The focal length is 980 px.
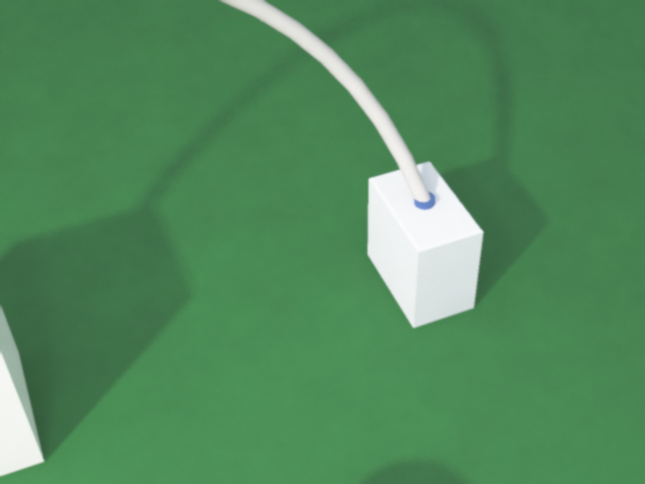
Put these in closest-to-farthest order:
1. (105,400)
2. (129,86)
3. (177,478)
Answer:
1. (177,478)
2. (105,400)
3. (129,86)

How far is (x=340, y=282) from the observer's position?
84.6 centimetres

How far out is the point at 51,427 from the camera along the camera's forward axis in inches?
29.35

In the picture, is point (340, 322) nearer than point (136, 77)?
Yes

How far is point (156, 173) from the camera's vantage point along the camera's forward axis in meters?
0.955

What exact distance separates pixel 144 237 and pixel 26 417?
24.7cm

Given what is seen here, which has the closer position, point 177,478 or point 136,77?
point 177,478

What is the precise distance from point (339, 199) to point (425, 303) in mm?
174

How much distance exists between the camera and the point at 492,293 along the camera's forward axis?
32.77 inches

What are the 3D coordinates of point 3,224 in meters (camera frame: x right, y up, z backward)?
(-0.295, 0.016, -0.908)

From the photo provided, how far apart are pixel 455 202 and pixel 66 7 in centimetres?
62.6

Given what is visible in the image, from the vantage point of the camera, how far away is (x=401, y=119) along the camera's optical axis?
1007 mm

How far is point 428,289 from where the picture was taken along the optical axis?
77.9 centimetres

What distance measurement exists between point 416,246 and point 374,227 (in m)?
0.087

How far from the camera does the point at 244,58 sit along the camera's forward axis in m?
1.092

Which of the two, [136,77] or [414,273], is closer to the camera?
[414,273]

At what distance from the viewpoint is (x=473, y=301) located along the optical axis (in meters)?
0.813

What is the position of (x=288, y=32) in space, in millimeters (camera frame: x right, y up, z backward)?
(-24, 151, -708)

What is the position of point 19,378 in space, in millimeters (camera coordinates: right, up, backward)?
(-224, -101, -727)

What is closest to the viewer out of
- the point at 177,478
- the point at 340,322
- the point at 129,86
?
the point at 177,478

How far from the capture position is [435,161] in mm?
958

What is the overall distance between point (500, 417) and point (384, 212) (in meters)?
0.185
